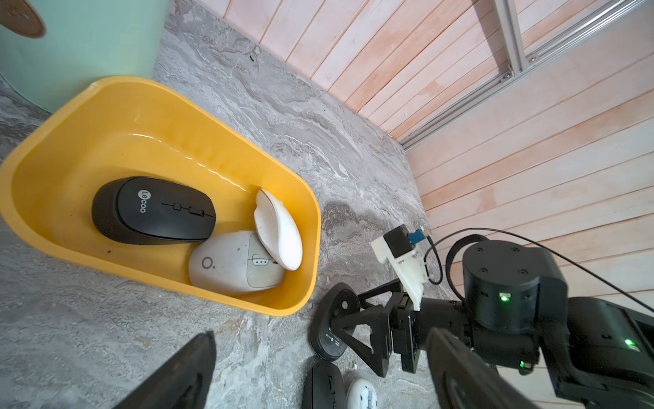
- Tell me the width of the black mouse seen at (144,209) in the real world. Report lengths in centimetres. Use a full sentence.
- For the black mouse seen at (144,209), the width is 5.8 centimetres.
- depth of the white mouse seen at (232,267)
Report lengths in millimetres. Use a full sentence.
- The estimated depth of the white mouse seen at (232,267) from the camera is 229 millimetres.
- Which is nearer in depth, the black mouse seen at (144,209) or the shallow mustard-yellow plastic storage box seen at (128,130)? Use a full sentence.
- Of the black mouse seen at (144,209) and the shallow mustard-yellow plastic storage box seen at (128,130), nearest the camera position is the black mouse.
